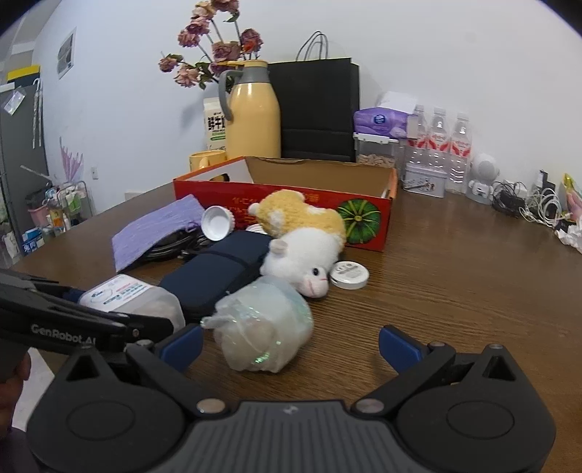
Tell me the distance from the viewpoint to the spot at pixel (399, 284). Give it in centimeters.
Looks like 26.9 cm.
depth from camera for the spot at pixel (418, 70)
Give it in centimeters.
Close to 53.3 cm.
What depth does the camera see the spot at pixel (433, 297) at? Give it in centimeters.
The depth is 24.7 cm.
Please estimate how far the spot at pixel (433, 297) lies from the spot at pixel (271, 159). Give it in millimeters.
About 438 mm, straight-line.
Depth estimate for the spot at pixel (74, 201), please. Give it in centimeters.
130.0 cm.
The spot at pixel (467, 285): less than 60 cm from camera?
yes
